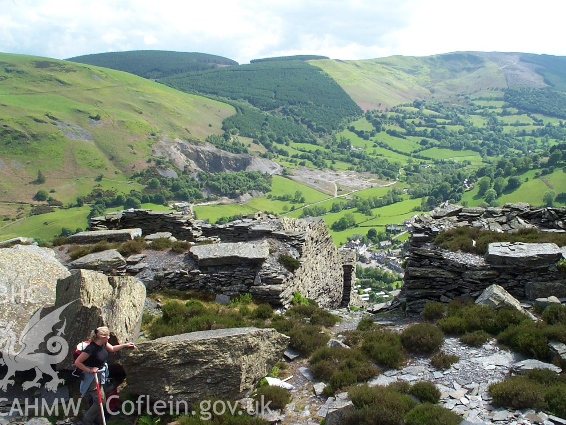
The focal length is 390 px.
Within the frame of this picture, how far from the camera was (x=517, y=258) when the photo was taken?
1212cm

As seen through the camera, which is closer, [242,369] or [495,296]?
[242,369]

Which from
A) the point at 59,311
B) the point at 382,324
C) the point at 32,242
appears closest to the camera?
the point at 59,311

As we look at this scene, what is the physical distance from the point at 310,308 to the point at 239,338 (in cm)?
570

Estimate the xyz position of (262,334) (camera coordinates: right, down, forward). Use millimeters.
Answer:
(-491, 2927, 9273)

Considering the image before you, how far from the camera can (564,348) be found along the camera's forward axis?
833 cm

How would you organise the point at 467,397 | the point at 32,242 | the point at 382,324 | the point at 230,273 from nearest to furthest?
the point at 467,397
the point at 382,324
the point at 230,273
the point at 32,242

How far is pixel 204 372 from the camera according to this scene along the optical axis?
827cm

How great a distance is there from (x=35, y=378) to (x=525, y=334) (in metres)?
11.7

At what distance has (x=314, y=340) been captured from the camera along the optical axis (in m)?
10.6

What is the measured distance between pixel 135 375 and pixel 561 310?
1058 cm

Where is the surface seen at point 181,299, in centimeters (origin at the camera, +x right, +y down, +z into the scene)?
(-376, 323, 1450)

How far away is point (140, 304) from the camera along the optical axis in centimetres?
1109

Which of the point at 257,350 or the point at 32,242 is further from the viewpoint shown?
the point at 32,242

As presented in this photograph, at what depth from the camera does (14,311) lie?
986cm

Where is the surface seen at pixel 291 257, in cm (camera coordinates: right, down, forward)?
(38, 191, 1657)

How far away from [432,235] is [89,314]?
12199mm

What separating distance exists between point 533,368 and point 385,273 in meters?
60.8

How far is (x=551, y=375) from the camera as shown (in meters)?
7.51

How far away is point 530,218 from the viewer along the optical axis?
17.0 metres

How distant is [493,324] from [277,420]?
243 inches

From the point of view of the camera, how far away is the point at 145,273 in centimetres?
1530
